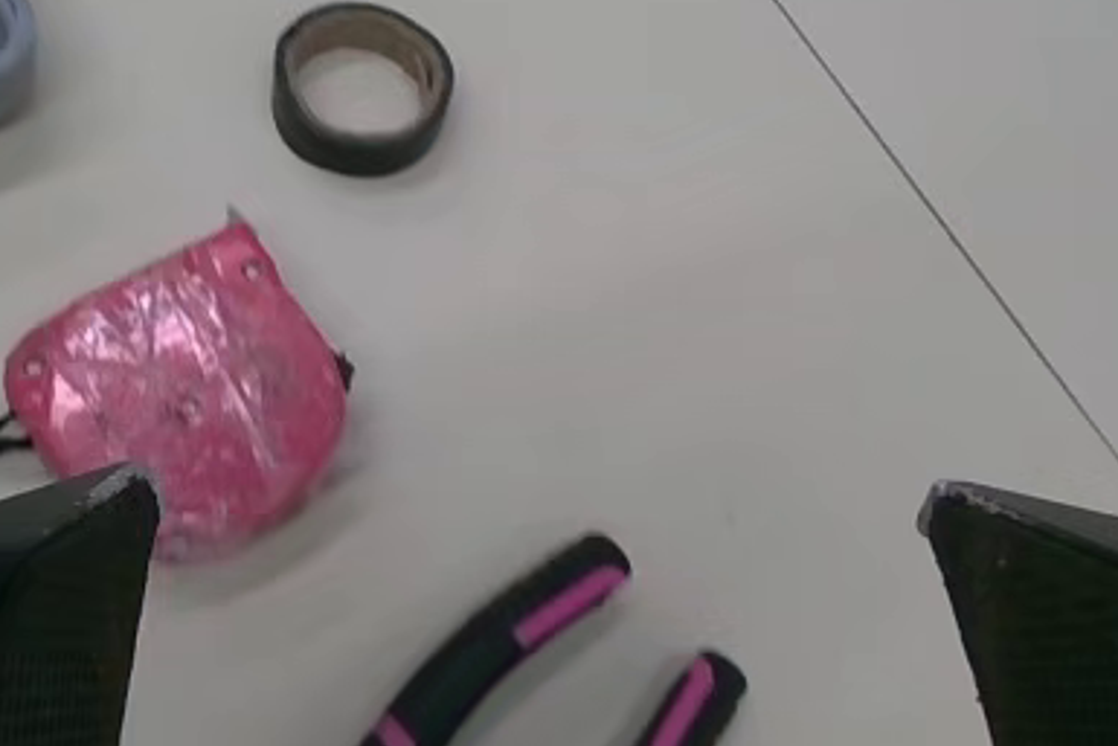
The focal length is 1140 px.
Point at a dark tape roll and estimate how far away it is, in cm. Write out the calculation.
Pixel: (381, 30)
Endpoints: (274, 89), (451, 89)
Span in pixels = 451 - 274 = 177 px
True span ≈ 4.0 cm
Distance from the camera = focal length × true span / span in pixels = 1140 × 4.0 / 177 = 25.8 cm
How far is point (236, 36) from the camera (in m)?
0.265
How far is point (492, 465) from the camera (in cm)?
24.0
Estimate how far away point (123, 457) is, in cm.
20.8
